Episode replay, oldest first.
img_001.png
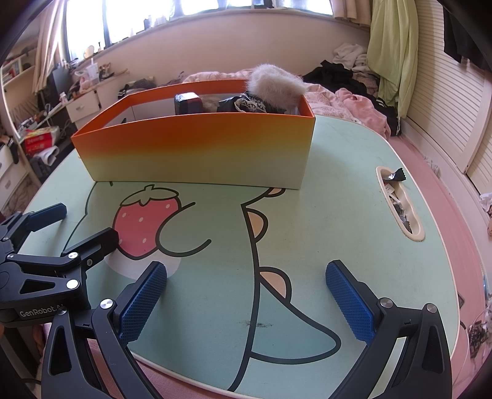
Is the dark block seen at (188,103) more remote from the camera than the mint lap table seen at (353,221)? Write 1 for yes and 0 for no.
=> 1
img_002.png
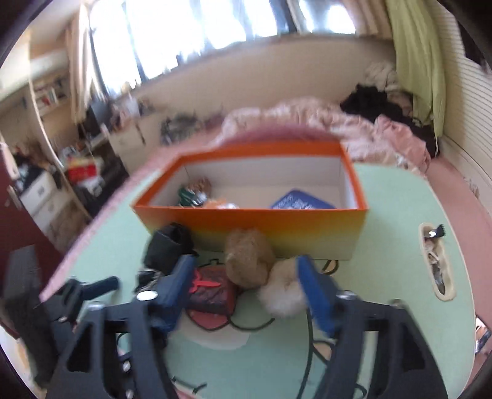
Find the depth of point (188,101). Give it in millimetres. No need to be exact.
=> Approx. 1287 millimetres
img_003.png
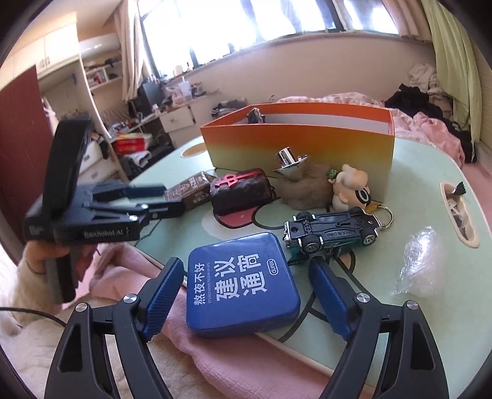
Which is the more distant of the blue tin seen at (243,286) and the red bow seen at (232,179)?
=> The red bow
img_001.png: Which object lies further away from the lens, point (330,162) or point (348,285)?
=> Point (330,162)
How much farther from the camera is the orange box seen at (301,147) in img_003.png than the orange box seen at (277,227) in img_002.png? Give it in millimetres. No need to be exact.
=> 25 millimetres
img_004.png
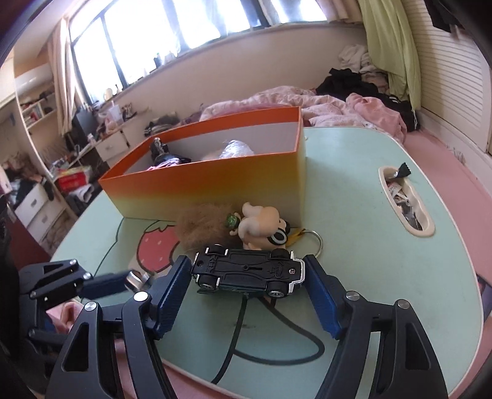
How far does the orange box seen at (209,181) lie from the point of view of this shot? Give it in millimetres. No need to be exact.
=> Approx. 136 millimetres
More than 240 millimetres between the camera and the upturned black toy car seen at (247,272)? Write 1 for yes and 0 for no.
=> 0
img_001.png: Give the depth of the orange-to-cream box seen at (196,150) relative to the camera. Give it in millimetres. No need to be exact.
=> Approx. 140 millimetres
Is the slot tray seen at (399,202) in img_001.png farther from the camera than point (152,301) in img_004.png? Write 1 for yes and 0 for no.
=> 1
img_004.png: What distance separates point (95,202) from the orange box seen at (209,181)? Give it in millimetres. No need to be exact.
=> Approx. 356 millimetres
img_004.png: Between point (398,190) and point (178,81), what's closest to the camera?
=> Point (398,190)
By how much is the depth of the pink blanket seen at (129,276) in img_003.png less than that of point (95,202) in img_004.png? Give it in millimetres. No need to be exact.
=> 185 millimetres
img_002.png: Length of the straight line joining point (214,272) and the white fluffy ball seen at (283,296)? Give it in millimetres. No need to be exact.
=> Approx. 59 millimetres
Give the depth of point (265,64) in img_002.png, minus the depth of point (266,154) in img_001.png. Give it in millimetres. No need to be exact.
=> 857 millimetres
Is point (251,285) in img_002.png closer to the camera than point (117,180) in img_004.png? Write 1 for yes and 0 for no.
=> 1
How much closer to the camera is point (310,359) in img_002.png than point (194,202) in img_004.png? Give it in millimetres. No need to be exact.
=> 62 millimetres
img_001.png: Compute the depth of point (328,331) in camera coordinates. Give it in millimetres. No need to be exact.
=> Approx. 86 millimetres
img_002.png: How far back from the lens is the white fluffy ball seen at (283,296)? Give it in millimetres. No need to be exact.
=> Approx. 117 millimetres
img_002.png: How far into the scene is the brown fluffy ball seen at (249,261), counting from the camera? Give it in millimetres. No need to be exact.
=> Approx. 127 millimetres
